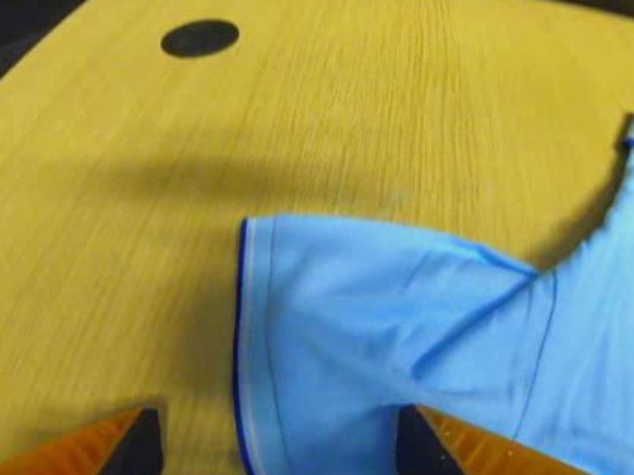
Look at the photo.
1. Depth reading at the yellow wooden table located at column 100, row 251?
approximately 18.7 cm
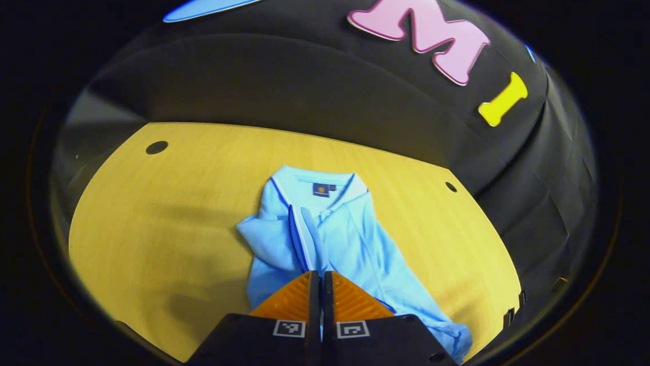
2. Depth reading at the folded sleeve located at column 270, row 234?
approximately 19.3 cm
